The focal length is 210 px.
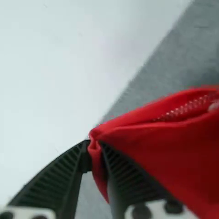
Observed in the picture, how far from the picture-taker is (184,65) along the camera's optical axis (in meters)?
0.298

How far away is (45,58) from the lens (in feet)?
0.960

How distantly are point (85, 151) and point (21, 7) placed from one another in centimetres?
21.8

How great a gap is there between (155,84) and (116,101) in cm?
8.2

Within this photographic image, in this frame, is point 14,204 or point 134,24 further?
point 134,24

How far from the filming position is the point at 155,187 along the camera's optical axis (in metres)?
0.088

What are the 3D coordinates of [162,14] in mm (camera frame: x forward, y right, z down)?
(320, 82, -147)

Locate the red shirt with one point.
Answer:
[189, 150]

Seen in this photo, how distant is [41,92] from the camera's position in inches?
12.54

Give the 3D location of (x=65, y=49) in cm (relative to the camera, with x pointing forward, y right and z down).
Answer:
(29.7, -6.3, -8.7)

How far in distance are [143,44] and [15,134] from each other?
0.259m

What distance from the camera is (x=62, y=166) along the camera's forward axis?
102mm

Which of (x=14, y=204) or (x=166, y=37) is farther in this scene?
(x=166, y=37)

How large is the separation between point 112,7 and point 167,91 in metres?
0.142

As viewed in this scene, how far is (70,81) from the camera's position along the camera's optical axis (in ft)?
1.077

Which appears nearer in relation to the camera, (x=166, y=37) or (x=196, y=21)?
(x=196, y=21)

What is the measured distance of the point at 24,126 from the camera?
342 millimetres

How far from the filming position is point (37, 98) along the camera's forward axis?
32.2 centimetres
